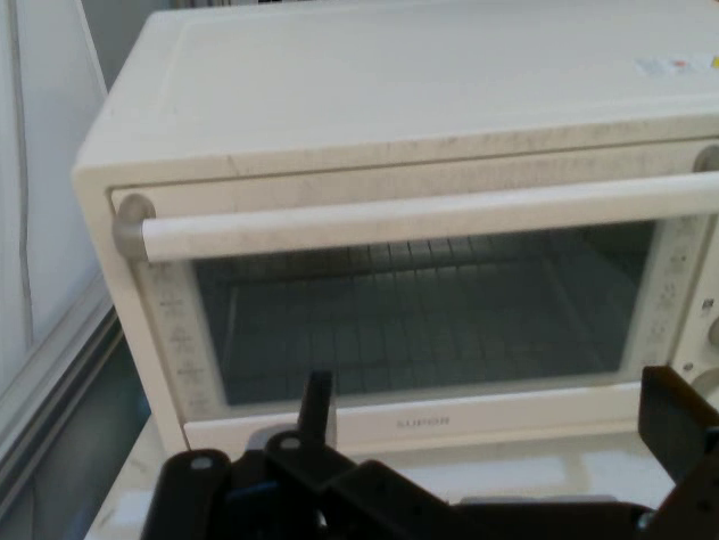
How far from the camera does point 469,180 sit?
44.2 centimetres

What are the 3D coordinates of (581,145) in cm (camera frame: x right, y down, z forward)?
(13.9, -7.8, 43.3)

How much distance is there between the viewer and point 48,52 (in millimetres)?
839

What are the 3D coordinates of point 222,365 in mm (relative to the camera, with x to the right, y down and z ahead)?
(-110, 76, 551)

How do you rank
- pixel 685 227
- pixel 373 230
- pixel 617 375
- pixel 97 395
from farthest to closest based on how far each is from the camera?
pixel 97 395 → pixel 617 375 → pixel 685 227 → pixel 373 230

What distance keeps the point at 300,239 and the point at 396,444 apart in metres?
0.26

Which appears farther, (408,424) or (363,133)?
(408,424)

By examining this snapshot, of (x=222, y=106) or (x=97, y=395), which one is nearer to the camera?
(x=222, y=106)

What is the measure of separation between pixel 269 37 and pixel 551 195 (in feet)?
1.04

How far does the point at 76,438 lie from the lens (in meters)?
0.80

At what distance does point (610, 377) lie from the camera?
0.57 metres

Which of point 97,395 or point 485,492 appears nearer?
point 485,492

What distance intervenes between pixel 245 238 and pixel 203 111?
131mm

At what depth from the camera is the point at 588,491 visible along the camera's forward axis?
57.1 centimetres

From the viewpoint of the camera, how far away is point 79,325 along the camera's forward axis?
83.6cm

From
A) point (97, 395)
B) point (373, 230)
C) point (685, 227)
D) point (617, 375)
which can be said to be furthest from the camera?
point (97, 395)

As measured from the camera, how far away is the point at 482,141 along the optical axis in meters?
0.43

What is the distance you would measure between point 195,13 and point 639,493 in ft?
1.92

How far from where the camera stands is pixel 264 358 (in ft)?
1.94

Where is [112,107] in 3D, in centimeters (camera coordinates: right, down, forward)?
(-17.5, -11.5, 49.0)

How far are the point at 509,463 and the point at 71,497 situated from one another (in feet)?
1.68

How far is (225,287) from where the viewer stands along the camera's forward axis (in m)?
0.53

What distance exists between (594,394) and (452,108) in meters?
0.27
